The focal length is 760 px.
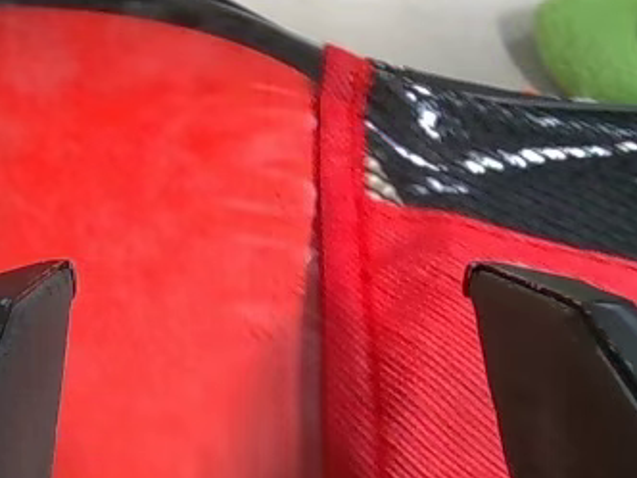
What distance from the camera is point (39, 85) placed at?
7.10 inches

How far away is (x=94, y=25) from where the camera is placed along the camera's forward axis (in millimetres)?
194

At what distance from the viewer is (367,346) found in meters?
0.145

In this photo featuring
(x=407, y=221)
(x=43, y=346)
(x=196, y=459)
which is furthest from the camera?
(x=407, y=221)

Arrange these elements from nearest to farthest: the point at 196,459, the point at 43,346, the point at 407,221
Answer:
the point at 43,346 → the point at 196,459 → the point at 407,221

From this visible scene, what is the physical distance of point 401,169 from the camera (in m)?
0.180

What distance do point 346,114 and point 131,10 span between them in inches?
2.60

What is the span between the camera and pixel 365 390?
5.47 inches

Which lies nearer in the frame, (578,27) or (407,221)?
(407,221)

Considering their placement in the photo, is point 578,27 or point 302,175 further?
point 578,27

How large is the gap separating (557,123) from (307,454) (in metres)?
0.109

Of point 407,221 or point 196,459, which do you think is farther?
point 407,221

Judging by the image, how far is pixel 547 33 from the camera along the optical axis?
0.235m

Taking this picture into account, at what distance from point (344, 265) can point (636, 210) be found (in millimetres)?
75

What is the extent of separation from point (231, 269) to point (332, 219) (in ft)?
0.082

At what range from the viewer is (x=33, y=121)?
173mm

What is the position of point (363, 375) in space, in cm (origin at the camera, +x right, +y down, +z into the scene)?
(0.8, 2.5, 14.1)

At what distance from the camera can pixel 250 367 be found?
14.2 cm

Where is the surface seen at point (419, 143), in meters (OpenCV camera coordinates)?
(0.023, -0.023, 0.186)

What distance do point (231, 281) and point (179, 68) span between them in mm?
66

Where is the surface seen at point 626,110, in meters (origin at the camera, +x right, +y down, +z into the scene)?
(0.075, -0.032, 0.197)

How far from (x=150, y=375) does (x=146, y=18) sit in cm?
10.6

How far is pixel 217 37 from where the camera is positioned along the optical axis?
7.86 inches
